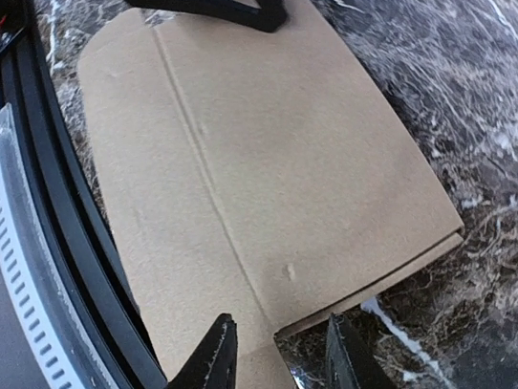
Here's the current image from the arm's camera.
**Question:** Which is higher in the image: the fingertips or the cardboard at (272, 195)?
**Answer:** the cardboard at (272, 195)

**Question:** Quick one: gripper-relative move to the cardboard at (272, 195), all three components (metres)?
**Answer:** left: 0.00 m, up: 0.02 m, forward: 0.05 m

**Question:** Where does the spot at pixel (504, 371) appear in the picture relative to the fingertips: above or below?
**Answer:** below

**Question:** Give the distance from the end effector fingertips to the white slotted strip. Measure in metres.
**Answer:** 0.21 m

